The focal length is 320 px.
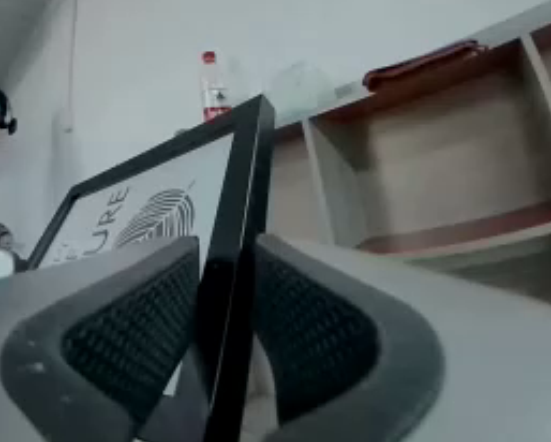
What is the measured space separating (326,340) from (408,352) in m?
0.030

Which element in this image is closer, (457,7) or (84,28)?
(457,7)

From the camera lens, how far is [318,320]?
0.096 meters

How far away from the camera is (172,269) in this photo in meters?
0.104

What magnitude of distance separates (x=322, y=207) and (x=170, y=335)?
37.6 cm

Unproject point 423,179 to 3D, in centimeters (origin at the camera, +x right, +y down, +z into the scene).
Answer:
(23.1, -5.3, 50.4)

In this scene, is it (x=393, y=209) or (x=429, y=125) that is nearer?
(x=429, y=125)

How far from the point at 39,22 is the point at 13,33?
22.54 inches

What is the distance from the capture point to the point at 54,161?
142.7 centimetres

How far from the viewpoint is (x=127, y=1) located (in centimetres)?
94.9

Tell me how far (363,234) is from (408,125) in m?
0.190

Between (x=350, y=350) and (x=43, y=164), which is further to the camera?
(x=43, y=164)

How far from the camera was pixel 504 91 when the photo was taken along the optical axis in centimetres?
40.7

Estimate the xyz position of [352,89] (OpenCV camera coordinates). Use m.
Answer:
(0.142, -0.220, 0.535)

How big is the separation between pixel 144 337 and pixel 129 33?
47.28 inches

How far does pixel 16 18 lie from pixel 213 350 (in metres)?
3.150

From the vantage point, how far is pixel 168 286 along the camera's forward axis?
103 mm

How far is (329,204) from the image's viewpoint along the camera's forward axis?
1.545 feet

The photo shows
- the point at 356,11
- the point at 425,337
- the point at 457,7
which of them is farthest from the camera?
the point at 356,11

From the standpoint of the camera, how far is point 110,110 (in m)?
1.047

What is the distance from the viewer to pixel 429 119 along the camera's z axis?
478 millimetres

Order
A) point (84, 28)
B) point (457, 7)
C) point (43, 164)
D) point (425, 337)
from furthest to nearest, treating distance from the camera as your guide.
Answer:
point (43, 164), point (84, 28), point (457, 7), point (425, 337)

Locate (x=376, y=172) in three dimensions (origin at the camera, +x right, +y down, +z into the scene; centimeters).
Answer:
(16.9, -7.3, 54.6)
